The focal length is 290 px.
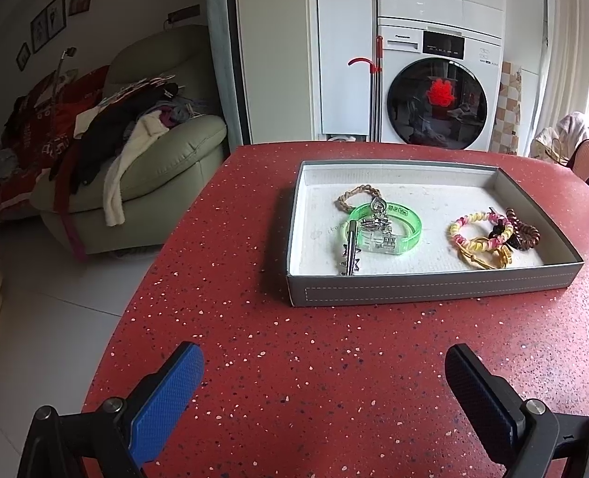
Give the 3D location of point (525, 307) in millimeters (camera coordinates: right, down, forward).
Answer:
(203, 57, 190)

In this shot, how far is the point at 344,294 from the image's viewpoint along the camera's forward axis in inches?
8.26

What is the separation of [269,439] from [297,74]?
1070 mm

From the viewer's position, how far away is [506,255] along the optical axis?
0.22 meters

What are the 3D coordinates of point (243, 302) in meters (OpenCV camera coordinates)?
(-0.044, 0.053, 0.238)

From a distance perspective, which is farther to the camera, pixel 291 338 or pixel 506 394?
pixel 291 338

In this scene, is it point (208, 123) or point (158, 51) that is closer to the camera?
point (208, 123)

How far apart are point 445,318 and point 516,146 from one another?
1502 mm

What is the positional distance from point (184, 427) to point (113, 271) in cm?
124.7

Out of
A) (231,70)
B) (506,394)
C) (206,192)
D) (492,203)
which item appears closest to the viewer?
(506,394)

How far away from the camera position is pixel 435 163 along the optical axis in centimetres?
34.7

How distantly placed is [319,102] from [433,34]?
0.63 m

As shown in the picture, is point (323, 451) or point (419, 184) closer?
point (323, 451)

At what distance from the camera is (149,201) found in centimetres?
93.9

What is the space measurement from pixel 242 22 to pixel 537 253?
3.652ft

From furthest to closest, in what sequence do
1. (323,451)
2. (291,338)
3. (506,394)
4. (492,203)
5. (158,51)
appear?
(158,51), (492,203), (291,338), (323,451), (506,394)

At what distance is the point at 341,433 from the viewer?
143mm

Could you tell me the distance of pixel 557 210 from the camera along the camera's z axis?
0.30 metres

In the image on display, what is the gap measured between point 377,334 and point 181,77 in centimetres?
143.3

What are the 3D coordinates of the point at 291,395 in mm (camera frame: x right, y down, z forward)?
(-3, 101, 168)

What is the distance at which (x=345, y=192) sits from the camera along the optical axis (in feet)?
1.17

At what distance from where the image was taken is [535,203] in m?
0.26

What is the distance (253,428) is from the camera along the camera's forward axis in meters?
0.15
